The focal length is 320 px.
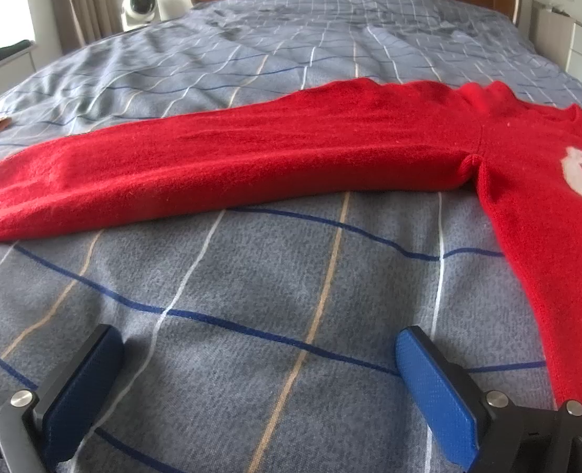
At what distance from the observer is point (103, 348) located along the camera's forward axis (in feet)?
0.25

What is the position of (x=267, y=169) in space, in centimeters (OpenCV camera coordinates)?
(-0.9, -2.7, 13.0)

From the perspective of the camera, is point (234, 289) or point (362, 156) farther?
point (362, 156)

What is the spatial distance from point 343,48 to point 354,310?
37.2 centimetres

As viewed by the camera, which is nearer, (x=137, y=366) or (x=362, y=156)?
(x=137, y=366)

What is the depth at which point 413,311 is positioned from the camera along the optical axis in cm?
9.8

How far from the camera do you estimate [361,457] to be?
2.53 inches

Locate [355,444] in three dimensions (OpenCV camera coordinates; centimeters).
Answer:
(1.7, 5.0, 6.7)

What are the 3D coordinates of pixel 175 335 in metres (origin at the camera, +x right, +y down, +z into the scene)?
(-0.034, 0.030, 0.090)

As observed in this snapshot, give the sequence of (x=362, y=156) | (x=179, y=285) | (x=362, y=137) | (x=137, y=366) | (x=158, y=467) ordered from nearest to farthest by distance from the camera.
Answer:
1. (x=158, y=467)
2. (x=137, y=366)
3. (x=179, y=285)
4. (x=362, y=156)
5. (x=362, y=137)

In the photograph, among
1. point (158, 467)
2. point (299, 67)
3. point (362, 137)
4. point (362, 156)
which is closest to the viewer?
point (158, 467)

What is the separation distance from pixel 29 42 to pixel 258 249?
2.09 m

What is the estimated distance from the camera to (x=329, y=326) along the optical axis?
92 millimetres

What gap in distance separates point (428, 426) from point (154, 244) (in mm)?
113

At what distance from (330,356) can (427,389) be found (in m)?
0.03

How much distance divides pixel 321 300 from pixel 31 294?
11.0cm

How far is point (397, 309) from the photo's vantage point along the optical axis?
100mm

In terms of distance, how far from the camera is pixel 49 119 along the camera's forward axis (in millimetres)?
246

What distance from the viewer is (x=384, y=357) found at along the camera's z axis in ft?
0.29

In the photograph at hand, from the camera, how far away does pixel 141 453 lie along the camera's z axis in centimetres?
6.3

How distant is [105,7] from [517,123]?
7.459 feet

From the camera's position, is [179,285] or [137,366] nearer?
[137,366]

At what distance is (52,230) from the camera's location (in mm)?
119
